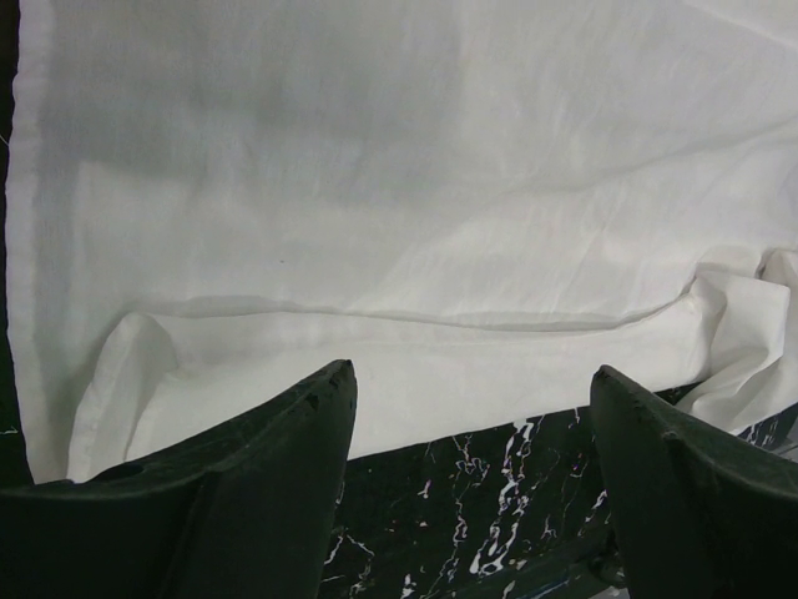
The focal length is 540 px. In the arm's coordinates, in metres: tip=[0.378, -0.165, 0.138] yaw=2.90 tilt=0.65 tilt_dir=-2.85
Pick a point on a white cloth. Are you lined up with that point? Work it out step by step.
White cloth: at (483, 196)
Going straight down, the gripper lands at: (324, 222)
Offset right in the picture ≈ 0.075 m
Offset up in the picture ≈ 0.000 m
Picture right, in the arm's axes = (cos(yaw), sin(yaw)) = (cos(2.90), sin(2.90)) = (-0.971, 0.239)
Picture up, in the arm's axes = (-sin(yaw), cos(yaw)) = (-0.239, -0.971)
Move = offset right × picture right + offset up × picture up = 0.075 × (-0.971, 0.239) + 0.000 × (-0.239, -0.971) = (-0.073, 0.018) m
Goal = tip + move = (0.378, -0.165) + (-0.073, 0.018) = (0.305, -0.147) m
Distance to move = √((-0.073)² + 0.018²) = 0.075 m
Lined up (within 0.02 m)? 0.075 ≥ 0.02, so no
